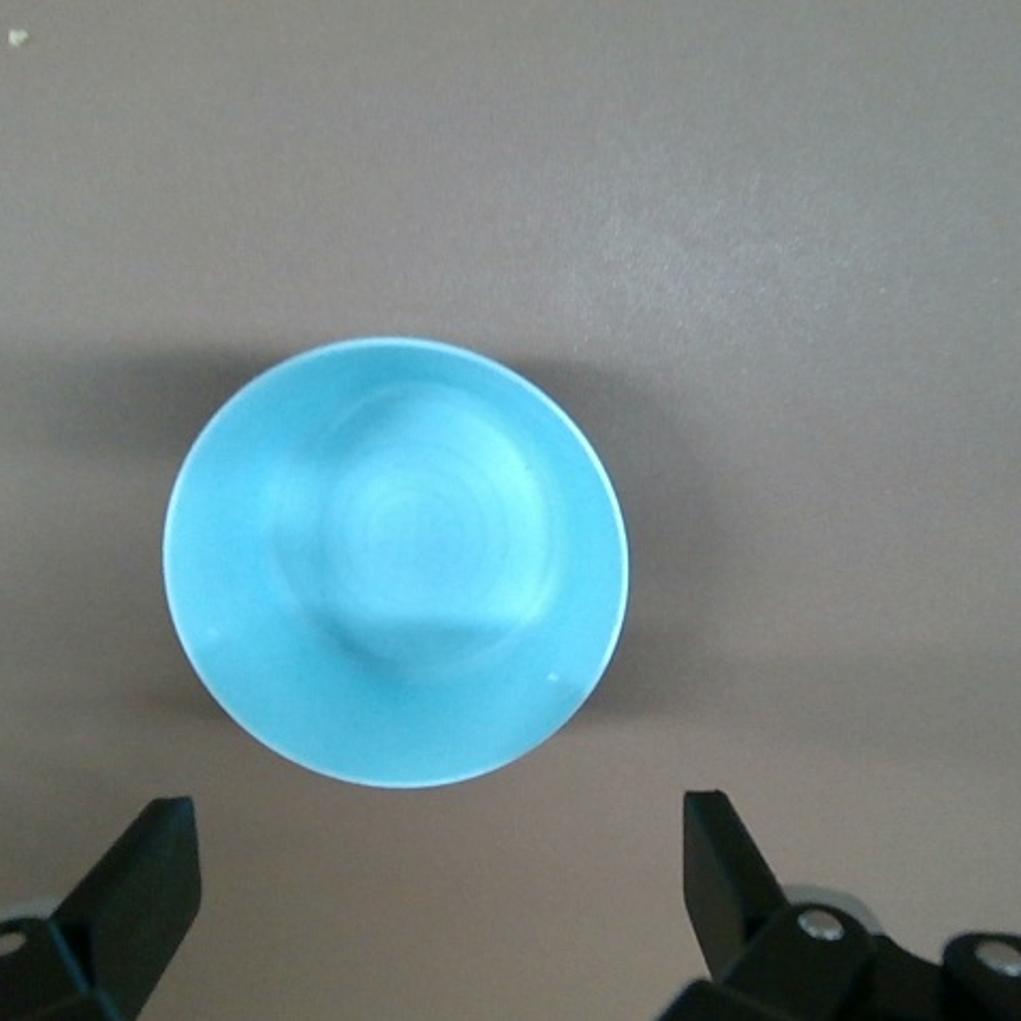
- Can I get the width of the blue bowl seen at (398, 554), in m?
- About 0.122 meters.
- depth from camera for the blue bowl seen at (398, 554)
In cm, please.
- Roughly 25.5 centimeters from the viewpoint.
